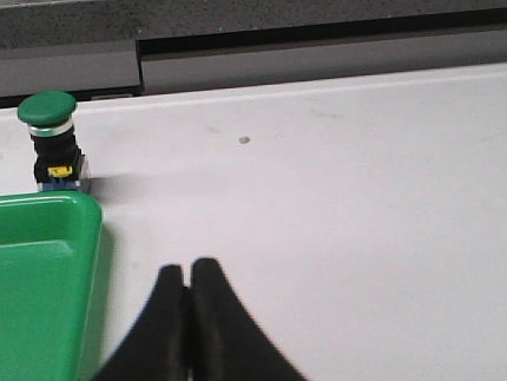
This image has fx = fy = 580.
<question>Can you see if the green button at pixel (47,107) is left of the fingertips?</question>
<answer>yes</answer>
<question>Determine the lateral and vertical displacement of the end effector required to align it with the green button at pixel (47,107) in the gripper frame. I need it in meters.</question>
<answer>left 0.093 m, then down 0.037 m</answer>
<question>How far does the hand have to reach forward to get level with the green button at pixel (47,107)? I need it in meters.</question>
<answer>~0.261 m</answer>
